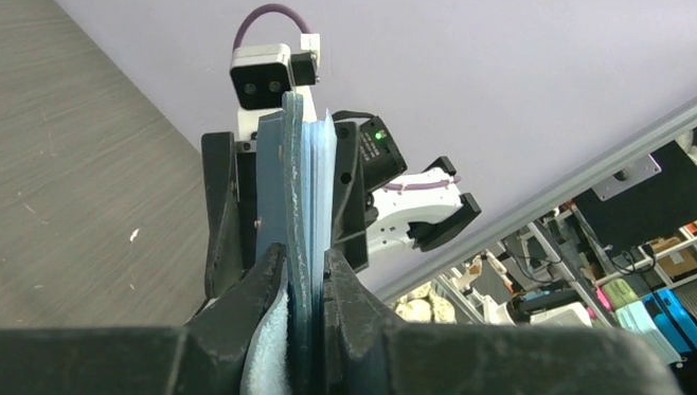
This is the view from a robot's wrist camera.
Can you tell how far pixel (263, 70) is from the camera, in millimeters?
Depth: 309 millimeters.
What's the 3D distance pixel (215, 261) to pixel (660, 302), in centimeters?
Roughly 521.7 centimeters.
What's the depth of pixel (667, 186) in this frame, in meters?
Its depth is about 0.905 meters.
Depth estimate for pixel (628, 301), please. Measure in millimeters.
It's 4437 millimeters away.
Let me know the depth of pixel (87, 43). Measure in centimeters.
84.0 centimeters, roughly.
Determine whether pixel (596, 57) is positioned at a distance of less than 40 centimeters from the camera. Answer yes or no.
No.
